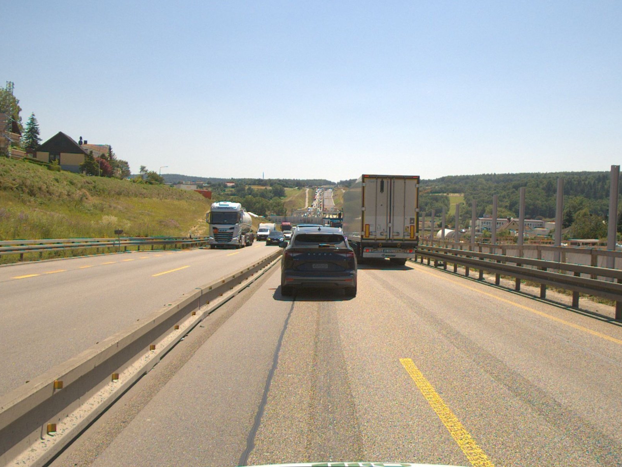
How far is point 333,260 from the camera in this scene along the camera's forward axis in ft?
45.6

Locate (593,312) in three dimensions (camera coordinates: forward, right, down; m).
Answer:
(12.64, 5.74, 1.54)

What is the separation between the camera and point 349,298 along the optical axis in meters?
14.6

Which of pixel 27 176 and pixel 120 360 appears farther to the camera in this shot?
pixel 27 176

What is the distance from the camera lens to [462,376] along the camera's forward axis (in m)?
6.86

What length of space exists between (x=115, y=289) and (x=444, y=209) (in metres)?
39.1

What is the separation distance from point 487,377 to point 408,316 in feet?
16.5

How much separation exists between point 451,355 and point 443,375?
1210mm

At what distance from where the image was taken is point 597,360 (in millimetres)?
7749

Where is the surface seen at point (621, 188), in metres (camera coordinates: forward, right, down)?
(21.93, 10.99, -1.52)

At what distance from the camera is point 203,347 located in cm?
834

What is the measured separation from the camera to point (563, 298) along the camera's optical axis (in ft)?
50.9

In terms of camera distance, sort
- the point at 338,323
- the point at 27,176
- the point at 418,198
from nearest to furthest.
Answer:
the point at 338,323
the point at 418,198
the point at 27,176

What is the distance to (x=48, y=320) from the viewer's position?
10.9m

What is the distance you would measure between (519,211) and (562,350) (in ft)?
81.6

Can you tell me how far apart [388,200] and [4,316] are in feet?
62.2

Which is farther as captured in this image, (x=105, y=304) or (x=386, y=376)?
(x=105, y=304)

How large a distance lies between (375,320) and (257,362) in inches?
157

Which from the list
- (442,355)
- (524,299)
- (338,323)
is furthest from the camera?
(524,299)

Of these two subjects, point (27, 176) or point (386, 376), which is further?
point (27, 176)

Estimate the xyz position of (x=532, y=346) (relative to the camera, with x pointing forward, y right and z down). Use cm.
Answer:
(854, 304, 148)

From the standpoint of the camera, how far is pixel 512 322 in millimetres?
10949

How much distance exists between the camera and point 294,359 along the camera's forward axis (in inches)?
300
